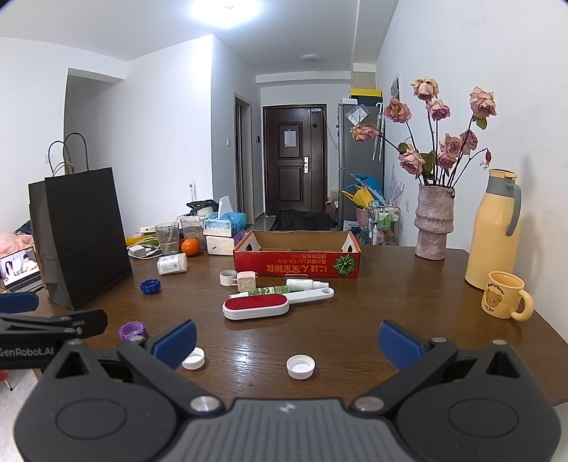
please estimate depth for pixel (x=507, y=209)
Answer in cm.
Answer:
Approx. 52.2 centimetres
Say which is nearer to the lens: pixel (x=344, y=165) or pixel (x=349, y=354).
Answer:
Pixel (x=349, y=354)
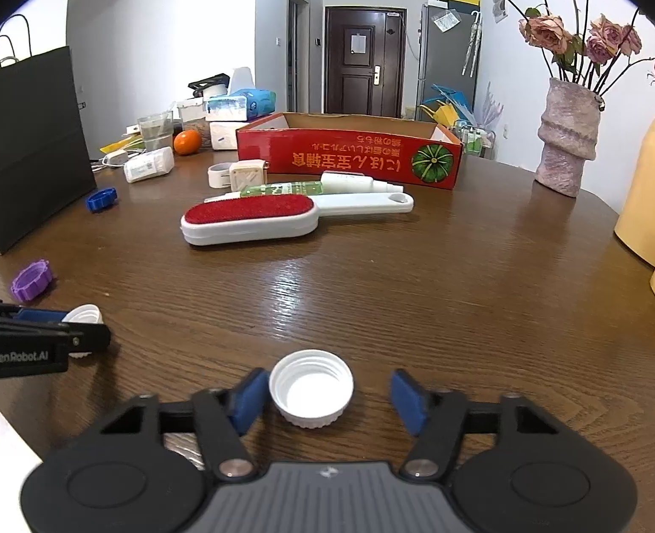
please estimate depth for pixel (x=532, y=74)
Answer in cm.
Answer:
Approx. 114.1 centimetres
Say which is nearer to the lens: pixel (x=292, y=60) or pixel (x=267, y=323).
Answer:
Pixel (x=267, y=323)
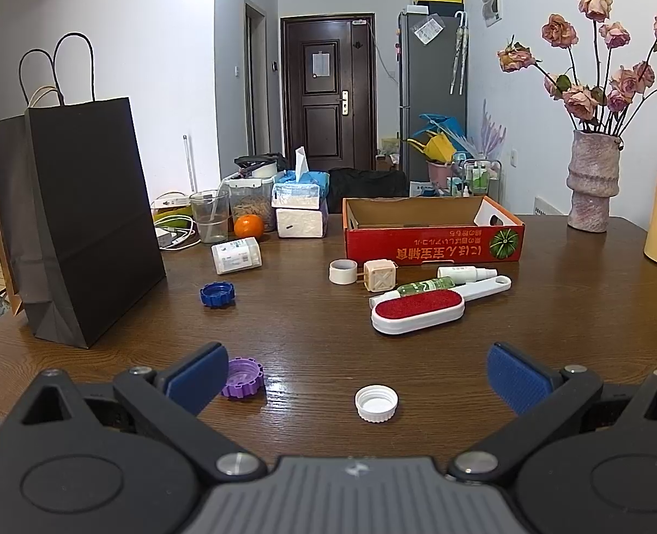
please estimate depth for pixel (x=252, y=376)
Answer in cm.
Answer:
Approx. 42.8 centimetres
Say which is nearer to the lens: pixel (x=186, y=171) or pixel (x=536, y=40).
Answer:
Pixel (x=536, y=40)
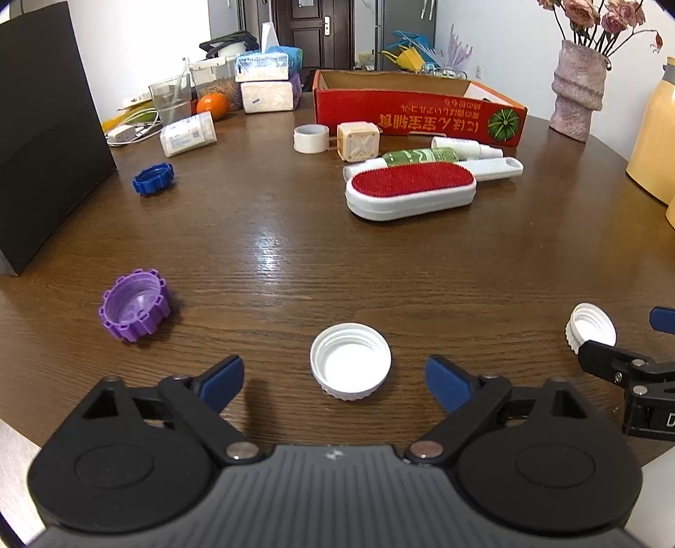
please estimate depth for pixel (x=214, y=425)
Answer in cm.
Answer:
Approx. 6.7 centimetres
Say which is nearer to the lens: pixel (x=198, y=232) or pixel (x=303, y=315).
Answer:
Pixel (x=303, y=315)
